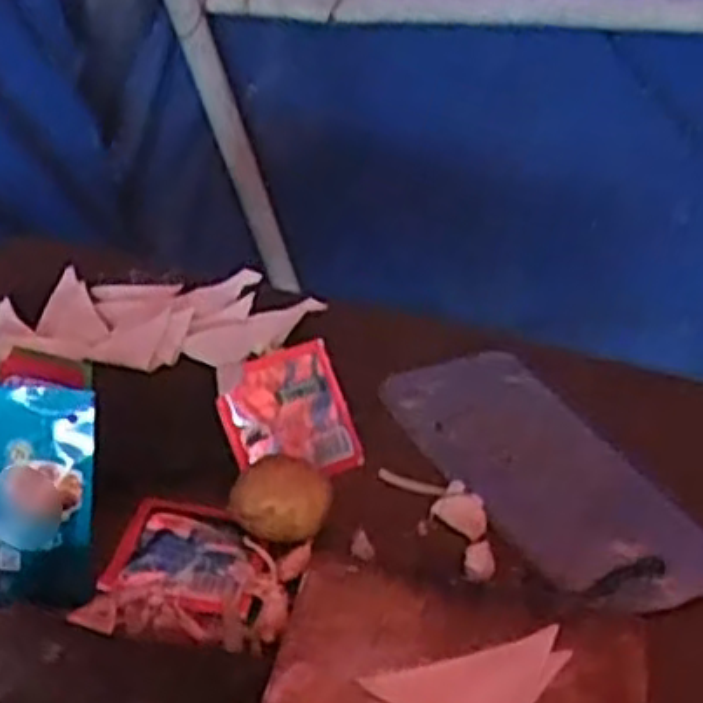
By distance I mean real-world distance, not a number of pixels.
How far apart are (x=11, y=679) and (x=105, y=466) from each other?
20.4 cm

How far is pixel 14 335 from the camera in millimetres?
698

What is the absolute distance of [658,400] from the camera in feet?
2.43

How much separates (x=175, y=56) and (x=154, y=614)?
37.36 inches

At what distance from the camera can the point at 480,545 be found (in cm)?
57.5

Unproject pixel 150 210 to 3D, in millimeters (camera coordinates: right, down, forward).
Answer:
(-269, -189, 1466)

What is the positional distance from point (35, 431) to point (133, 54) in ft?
2.97

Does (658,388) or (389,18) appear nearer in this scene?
(658,388)

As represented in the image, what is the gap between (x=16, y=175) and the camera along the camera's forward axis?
49.65 inches

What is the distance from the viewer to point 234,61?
1395 millimetres

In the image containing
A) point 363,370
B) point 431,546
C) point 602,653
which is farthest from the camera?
point 363,370

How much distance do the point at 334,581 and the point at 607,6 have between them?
0.87m

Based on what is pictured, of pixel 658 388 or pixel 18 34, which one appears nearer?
pixel 658 388

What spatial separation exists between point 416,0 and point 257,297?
2.142ft

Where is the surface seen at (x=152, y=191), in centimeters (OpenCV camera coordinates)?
(-26.4, -21.2, 145.0)

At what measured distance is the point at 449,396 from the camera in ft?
2.32

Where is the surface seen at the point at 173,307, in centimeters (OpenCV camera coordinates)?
(-12.3, -3.0, 75.3)

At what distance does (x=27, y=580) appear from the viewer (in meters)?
0.51

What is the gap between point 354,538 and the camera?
582 millimetres

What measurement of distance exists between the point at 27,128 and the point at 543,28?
0.58 metres

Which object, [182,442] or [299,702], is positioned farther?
[182,442]

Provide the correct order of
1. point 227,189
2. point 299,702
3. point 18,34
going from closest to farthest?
point 299,702 < point 18,34 < point 227,189

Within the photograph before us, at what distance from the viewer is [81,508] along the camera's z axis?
1.644 ft
